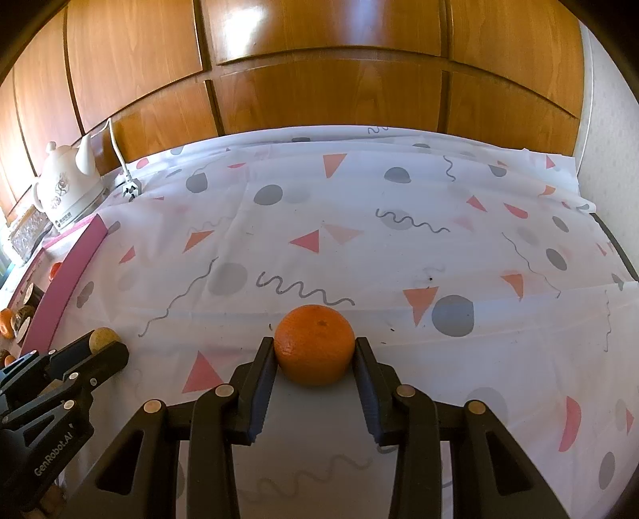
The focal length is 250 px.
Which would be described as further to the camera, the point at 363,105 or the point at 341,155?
the point at 363,105

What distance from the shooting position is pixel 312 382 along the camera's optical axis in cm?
10.3

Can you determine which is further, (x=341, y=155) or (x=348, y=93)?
(x=348, y=93)

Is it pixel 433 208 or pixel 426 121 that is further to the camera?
pixel 426 121

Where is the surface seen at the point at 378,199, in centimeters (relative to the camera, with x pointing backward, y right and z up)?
(-22.0, 6.2, 7.5)

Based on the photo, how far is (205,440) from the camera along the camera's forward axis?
5.2cm

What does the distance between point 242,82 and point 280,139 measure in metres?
0.127

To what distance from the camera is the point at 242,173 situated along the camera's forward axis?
0.250m

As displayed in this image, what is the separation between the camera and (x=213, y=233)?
20.7 cm

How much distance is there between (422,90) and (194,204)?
37.9 centimetres

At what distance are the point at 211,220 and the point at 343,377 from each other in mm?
190

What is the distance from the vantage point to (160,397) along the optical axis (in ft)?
0.348

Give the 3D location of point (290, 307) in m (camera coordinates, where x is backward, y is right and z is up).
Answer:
(-0.145, -0.014, -0.018)

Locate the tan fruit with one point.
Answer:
(103, 337)

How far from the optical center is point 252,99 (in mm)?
316

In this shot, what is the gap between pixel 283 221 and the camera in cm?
21.0

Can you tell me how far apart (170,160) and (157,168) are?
0.115 feet

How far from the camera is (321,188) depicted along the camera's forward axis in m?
0.238
